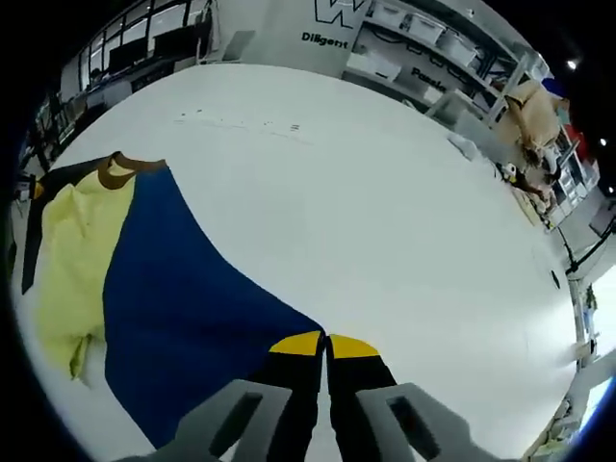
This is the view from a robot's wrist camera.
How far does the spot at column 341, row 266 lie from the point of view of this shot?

~7.1 inches.

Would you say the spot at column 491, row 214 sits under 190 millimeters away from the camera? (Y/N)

N.

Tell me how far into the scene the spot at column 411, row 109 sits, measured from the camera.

~25.5 inches.

